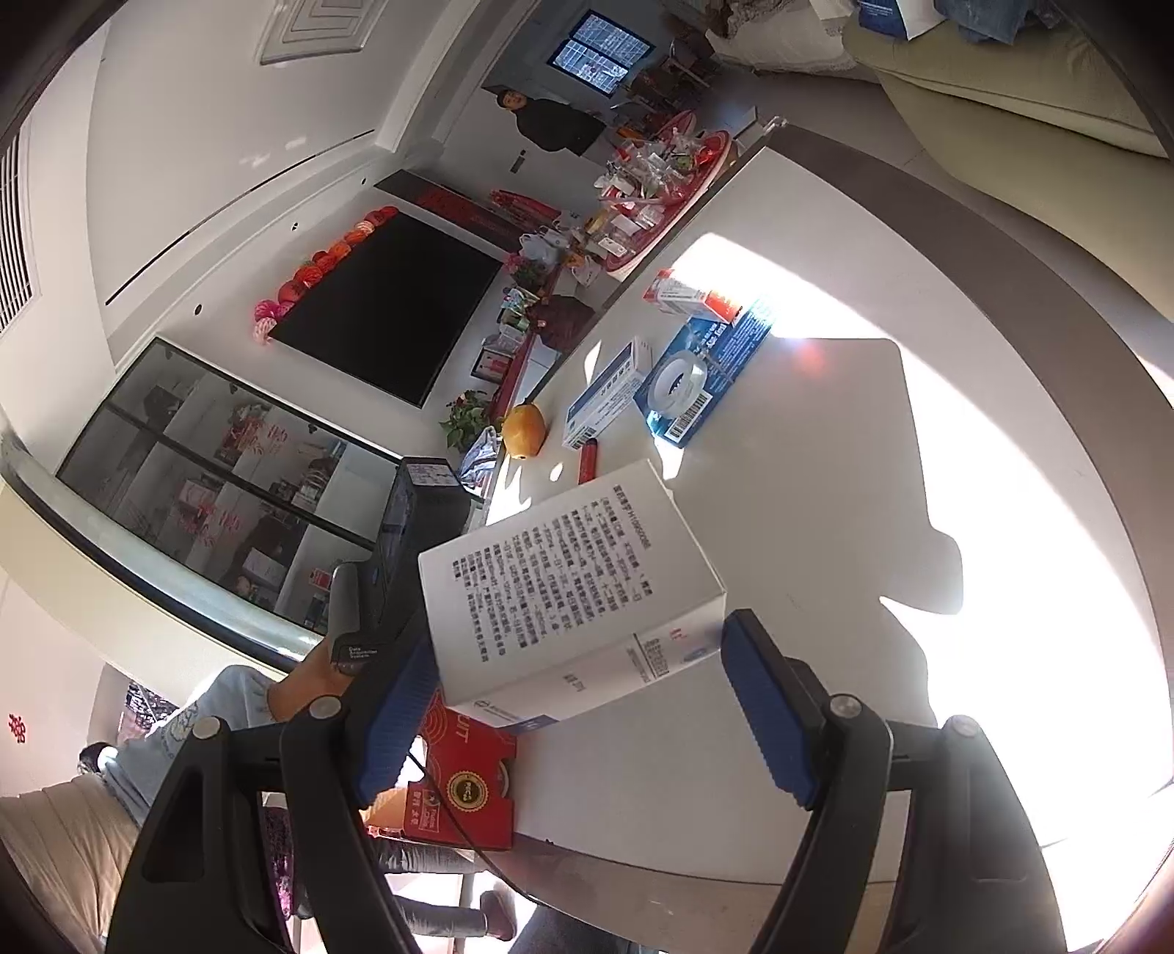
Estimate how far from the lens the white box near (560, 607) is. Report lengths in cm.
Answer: Around 10.0 centimetres.
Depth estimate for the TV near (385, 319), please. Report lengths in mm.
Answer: That's 2498 millimetres.
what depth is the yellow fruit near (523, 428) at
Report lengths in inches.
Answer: Somewhere near 23.9 inches.
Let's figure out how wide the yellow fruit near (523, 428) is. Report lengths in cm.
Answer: Maybe 6.4 centimetres.
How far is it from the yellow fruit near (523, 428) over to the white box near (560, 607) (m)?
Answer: Estimated: 0.525 metres.
